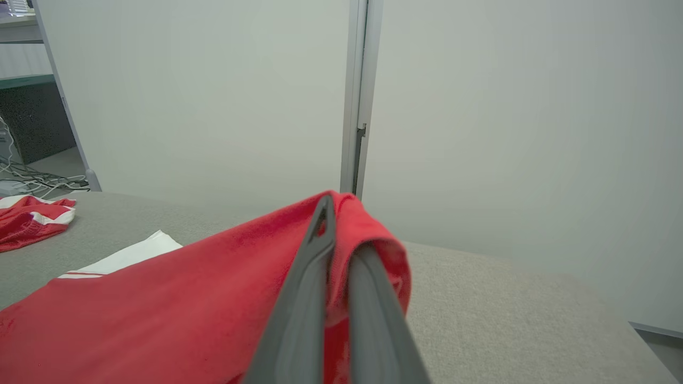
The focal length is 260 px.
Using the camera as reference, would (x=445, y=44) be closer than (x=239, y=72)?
Yes

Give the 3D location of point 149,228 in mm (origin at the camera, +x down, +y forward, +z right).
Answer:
(68, 436, -322)

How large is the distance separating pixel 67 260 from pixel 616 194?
3.381 feet

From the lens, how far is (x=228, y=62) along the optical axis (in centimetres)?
65.3

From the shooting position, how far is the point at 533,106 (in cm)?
53.0

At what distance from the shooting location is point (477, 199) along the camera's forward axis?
0.64m

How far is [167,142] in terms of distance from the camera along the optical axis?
80.5 centimetres

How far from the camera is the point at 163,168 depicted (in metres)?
0.85

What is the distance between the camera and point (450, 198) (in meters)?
0.66

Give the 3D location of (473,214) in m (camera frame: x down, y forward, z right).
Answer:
(0.065, 0.660, 0.344)

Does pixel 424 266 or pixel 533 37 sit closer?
pixel 424 266

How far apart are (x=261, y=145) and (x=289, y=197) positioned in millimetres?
170

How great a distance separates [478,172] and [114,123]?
1.10 metres

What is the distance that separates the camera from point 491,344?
10.89 inches

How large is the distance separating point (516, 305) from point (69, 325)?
20.60 inches

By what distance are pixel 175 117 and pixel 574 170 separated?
1042 mm

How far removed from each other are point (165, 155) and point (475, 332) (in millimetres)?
933

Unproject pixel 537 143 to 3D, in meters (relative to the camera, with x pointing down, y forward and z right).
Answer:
(-0.098, 0.557, 0.434)

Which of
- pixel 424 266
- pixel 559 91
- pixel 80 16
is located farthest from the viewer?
pixel 80 16

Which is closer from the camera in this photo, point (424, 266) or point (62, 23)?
point (424, 266)

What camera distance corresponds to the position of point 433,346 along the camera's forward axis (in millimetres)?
270

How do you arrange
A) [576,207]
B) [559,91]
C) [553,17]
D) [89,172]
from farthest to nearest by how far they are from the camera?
[89,172], [576,207], [559,91], [553,17]

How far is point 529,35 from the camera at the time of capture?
48.4cm
